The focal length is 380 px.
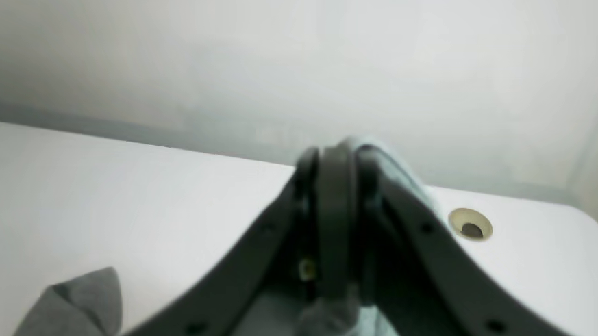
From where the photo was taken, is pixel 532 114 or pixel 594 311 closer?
pixel 594 311

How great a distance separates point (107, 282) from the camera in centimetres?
44.5

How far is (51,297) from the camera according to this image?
0.43 meters

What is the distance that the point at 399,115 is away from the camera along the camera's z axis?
2.073 ft

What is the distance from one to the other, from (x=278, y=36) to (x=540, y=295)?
52.4 cm

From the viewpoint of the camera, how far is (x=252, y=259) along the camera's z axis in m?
0.08

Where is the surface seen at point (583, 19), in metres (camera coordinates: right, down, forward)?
(0.397, -0.209, 0.489)

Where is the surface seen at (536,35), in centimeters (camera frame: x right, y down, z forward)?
(34.3, -19.2, 51.4)

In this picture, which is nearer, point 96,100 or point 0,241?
point 0,241

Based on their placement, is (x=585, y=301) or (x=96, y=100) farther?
(x=96, y=100)

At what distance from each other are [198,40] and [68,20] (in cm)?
21.0

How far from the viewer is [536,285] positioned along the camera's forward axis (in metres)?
0.45

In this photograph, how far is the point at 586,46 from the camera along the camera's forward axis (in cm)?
50.6

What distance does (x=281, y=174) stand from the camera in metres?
0.59

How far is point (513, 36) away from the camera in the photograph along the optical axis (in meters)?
0.52

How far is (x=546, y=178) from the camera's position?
644mm

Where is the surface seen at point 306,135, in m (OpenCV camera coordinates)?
(0.017, -0.059, 0.695)

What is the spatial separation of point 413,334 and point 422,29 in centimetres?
54.9

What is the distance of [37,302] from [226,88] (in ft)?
1.33

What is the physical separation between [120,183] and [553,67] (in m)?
0.66

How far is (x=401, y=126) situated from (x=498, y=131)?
167 millimetres
